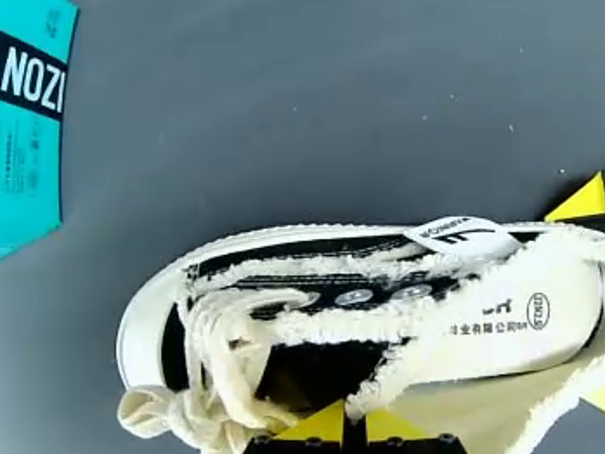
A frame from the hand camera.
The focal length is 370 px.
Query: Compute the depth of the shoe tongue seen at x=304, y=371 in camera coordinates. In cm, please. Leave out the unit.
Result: 11.9
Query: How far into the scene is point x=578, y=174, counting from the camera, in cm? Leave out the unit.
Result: 15.4
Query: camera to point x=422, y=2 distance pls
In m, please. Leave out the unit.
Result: 0.182
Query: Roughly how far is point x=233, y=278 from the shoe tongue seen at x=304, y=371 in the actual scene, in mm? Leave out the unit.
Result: 46
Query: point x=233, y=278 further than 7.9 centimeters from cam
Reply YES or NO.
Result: YES
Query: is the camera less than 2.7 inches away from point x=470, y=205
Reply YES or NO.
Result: NO
